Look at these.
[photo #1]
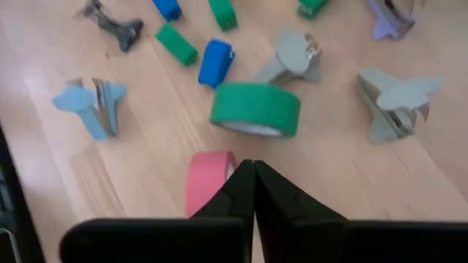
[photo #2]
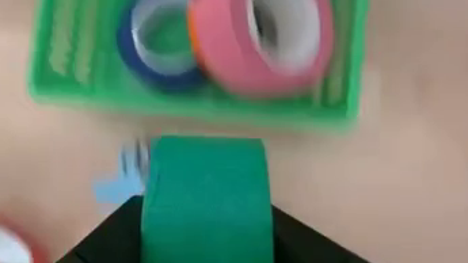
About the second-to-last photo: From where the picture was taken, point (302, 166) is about 187 mm away.
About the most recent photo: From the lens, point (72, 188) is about 252 mm away.
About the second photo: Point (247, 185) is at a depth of 90 mm.
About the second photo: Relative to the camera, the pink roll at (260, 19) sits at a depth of 203 mm.
